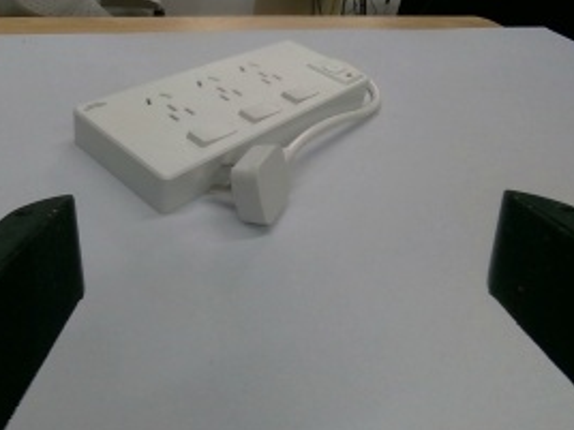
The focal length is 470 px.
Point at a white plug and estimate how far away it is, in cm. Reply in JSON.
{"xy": [260, 176], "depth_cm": 23.9}
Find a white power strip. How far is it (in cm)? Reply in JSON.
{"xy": [168, 131], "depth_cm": 27.0}
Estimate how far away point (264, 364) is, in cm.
19.2
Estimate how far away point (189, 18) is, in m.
0.541
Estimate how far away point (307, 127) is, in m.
0.325
